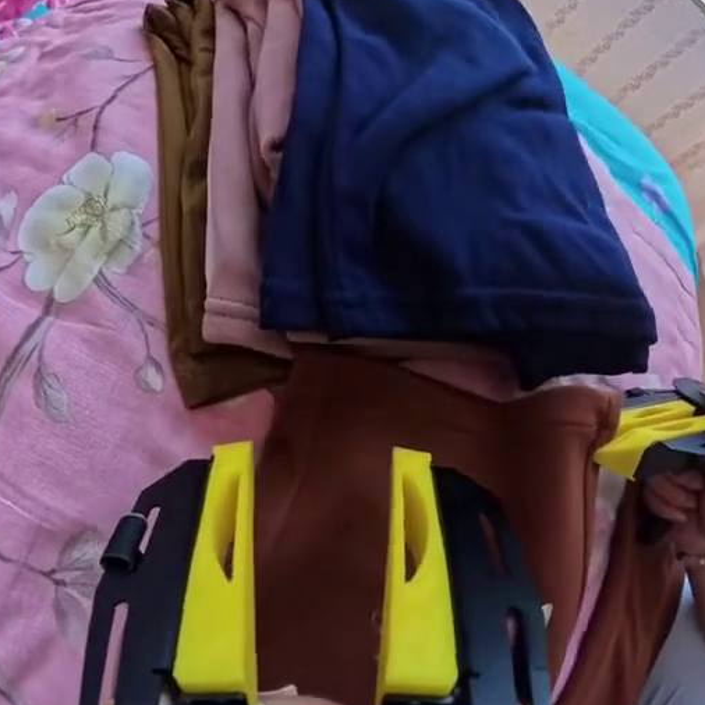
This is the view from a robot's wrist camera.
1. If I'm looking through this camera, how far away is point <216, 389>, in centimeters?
It's roughly 20.5 cm from the lens.
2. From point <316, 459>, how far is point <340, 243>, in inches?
It's about 4.5 in.
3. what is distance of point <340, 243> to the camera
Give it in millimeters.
That's 188 mm.
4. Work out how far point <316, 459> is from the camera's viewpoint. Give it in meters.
Estimated at 0.211 m.
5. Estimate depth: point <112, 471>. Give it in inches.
About 6.7 in.
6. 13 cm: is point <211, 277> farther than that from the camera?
Yes
